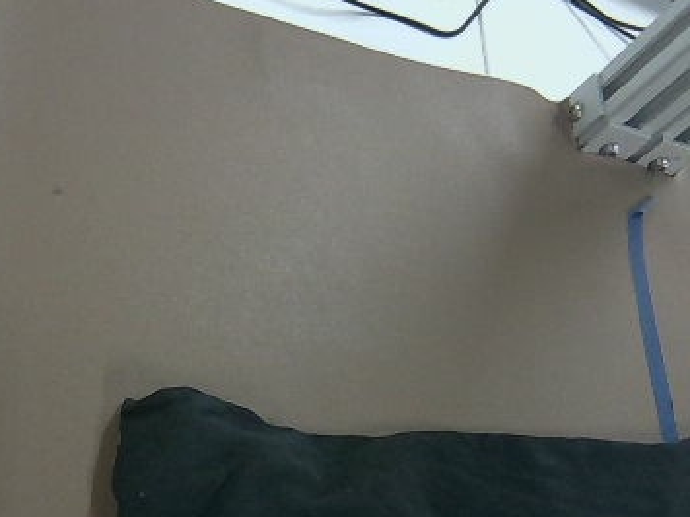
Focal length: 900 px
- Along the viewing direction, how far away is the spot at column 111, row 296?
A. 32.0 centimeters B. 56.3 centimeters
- A
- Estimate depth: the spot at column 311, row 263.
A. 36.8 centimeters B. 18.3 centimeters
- A
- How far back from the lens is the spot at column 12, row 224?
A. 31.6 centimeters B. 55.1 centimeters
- A
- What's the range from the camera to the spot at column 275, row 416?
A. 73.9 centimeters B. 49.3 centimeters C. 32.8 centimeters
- C
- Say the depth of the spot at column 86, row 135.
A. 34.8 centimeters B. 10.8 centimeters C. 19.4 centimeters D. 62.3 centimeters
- A
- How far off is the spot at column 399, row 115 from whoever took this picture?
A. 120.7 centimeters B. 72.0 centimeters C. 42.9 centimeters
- C
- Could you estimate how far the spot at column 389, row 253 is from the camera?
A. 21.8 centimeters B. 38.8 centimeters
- B
